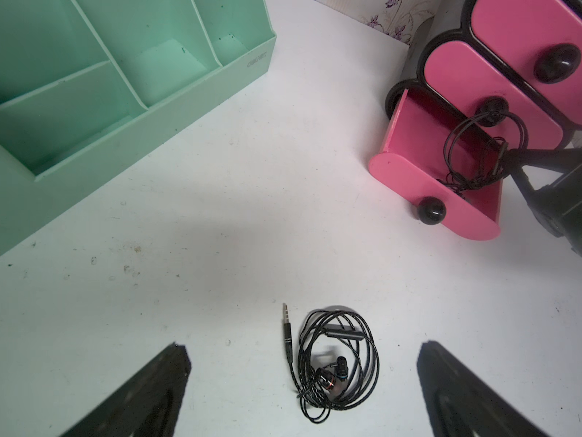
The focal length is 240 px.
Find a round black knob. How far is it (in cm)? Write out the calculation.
Position in the image: (557, 62)
Endpoints: (548, 49), (567, 77)
Apparent size = √((567 - 548)² + (77 - 49)²) = 34 px
Physical size ≈ 2.9 cm
Depth = focal length · physical size / apparent size = 240 · 2.9 / 34 = 20.5 cm
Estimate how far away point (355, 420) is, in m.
0.205
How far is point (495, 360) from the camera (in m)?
0.279
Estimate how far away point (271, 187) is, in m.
0.250
